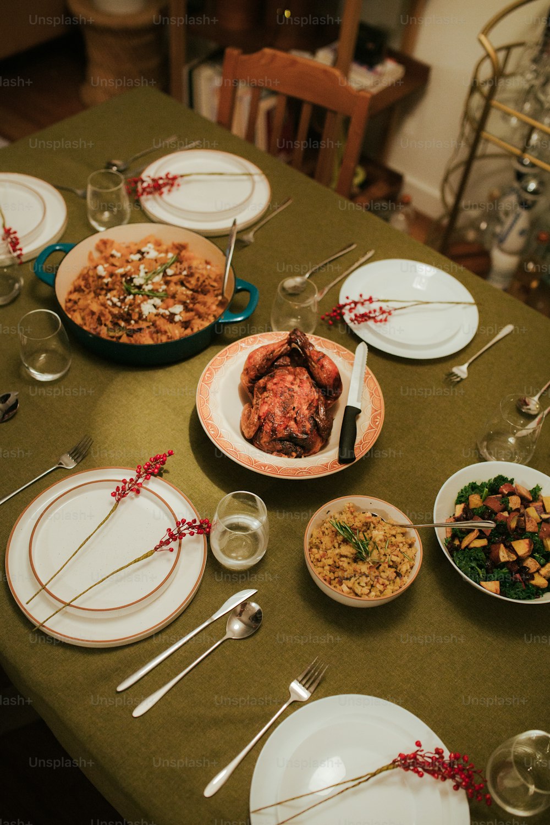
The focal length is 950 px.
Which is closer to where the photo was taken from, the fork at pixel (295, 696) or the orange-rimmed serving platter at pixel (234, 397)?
The fork
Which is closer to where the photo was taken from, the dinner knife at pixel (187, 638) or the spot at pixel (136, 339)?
The dinner knife at pixel (187, 638)
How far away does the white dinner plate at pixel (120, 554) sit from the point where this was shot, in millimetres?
1268 millimetres
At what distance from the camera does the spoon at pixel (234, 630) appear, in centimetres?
123.0 centimetres
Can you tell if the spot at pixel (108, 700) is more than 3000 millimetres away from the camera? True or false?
False
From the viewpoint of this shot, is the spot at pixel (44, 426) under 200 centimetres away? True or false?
True
